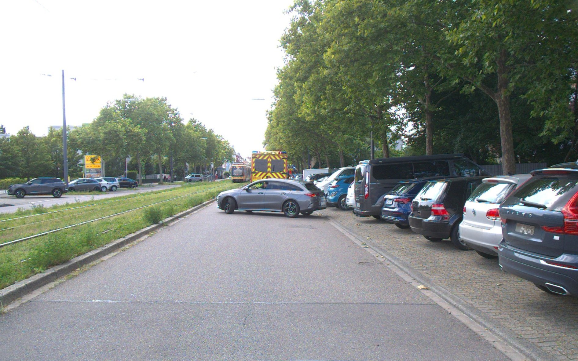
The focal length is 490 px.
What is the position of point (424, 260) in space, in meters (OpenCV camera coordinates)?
(2.48, 1.40, 9.01)

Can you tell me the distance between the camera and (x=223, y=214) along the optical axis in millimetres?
19321

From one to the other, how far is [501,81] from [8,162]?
43733 mm

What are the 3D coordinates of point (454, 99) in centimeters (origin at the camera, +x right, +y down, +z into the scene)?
(1141, -532, 3392)

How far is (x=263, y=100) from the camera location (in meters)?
47.6

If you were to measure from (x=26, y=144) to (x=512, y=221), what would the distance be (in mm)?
60000

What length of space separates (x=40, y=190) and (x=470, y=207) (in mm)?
38423

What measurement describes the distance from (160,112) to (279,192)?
60.6 metres

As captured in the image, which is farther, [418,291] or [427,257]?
[427,257]

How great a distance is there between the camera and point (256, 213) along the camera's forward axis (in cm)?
2065

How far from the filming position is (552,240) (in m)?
5.14

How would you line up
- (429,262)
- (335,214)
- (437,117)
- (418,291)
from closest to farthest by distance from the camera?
(418,291) < (429,262) < (335,214) < (437,117)

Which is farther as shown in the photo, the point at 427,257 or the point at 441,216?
the point at 441,216

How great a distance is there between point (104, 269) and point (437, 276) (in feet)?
17.4

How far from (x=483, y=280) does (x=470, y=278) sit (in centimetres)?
21

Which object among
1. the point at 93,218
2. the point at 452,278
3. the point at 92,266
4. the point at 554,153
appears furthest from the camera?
the point at 554,153

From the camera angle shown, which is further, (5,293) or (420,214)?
(420,214)

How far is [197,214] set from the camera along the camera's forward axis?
19005 mm

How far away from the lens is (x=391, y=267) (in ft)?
28.8

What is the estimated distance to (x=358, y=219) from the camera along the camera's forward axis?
1773cm

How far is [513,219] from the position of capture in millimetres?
5869

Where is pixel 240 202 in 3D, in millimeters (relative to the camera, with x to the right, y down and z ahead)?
(-1974, 871, 19987)

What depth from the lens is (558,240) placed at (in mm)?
4987
